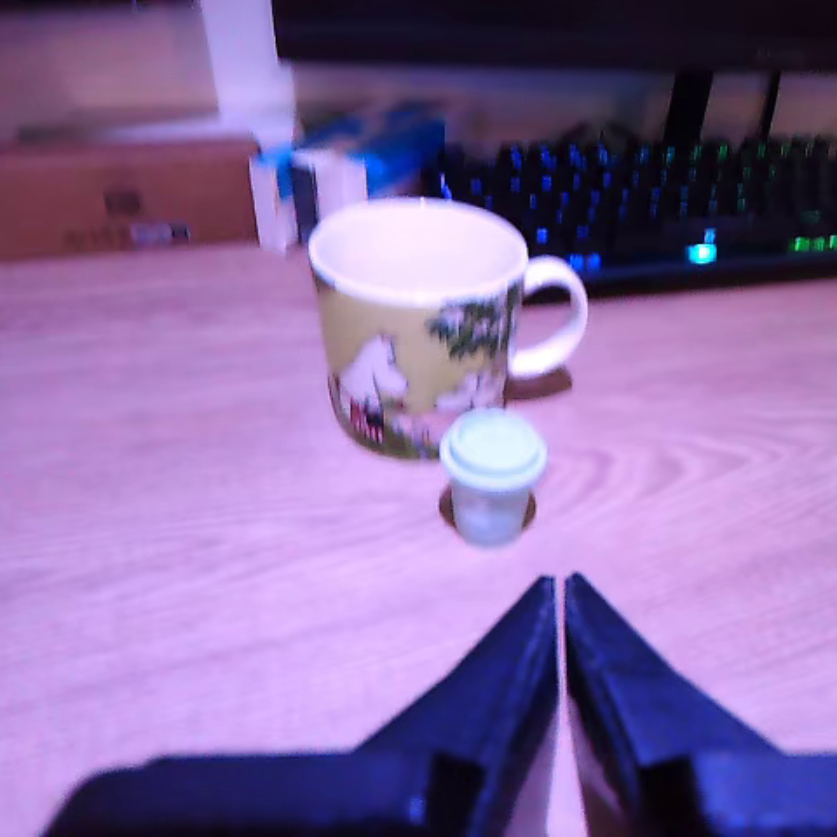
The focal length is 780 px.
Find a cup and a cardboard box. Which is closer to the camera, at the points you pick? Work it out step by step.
Cup: pixel (422, 278), depth ≈ 34.1 cm
Cardboard box: pixel (39, 199), depth ≈ 40.4 cm
Depths: 34.1 < 40.4
Answer: cup
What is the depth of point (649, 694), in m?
0.088
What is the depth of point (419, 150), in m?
0.485
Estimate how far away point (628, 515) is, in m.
0.304
